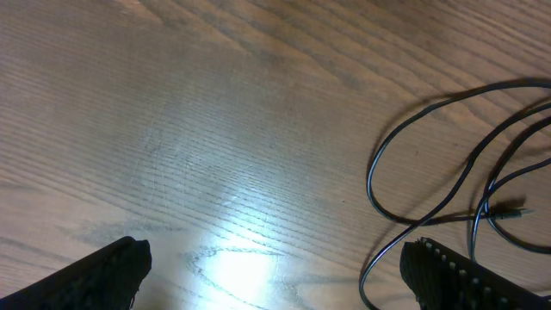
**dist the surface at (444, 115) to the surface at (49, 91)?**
360 mm

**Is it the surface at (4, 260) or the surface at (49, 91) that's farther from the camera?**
The surface at (4, 260)

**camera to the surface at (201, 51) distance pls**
239 mm

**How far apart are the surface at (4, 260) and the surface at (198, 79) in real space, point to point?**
279 mm

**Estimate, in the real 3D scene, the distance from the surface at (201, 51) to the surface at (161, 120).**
72 mm

